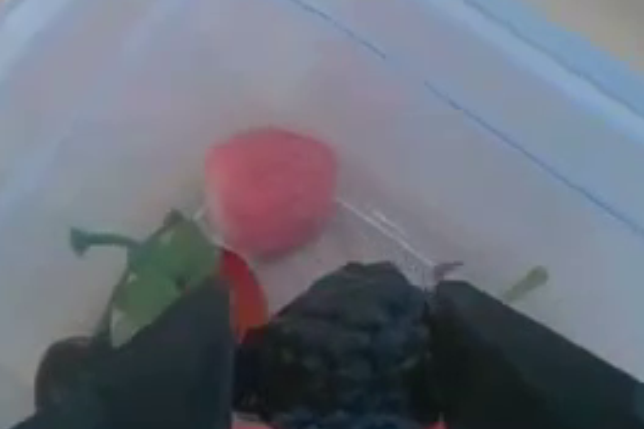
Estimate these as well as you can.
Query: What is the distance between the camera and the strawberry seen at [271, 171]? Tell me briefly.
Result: Somewhere near 17cm.
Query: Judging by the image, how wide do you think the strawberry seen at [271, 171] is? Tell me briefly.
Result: Something like 3cm.
